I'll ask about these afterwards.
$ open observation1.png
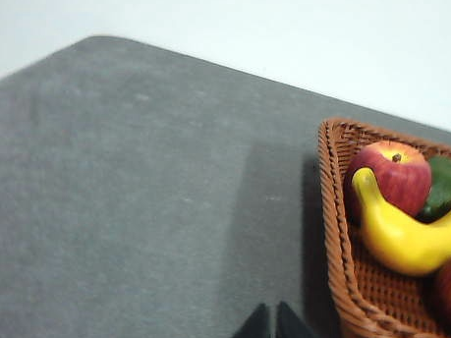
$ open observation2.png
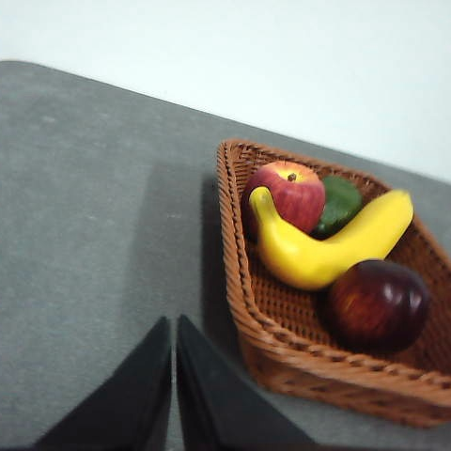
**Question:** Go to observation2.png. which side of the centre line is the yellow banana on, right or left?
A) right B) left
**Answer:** A

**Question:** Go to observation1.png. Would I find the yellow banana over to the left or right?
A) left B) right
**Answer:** B

